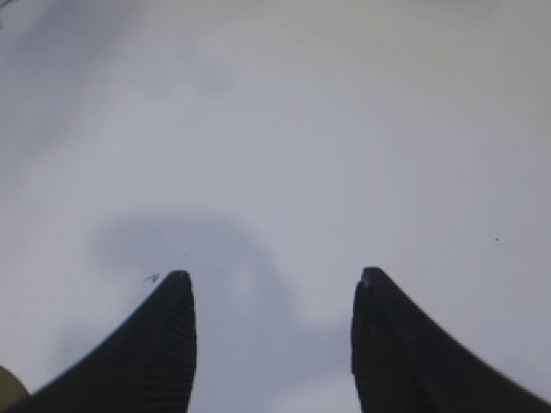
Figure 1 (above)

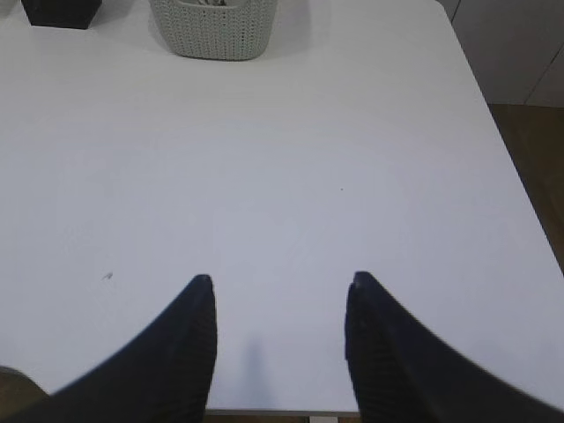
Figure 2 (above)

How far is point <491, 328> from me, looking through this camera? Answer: 34.6 cm
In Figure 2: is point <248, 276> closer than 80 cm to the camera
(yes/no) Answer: yes
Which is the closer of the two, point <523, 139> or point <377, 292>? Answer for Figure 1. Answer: point <377, 292>
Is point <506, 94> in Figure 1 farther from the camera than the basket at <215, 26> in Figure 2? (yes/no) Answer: no
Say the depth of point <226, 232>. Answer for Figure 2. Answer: 38.4 cm
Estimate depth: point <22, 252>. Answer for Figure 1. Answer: 31.9 cm
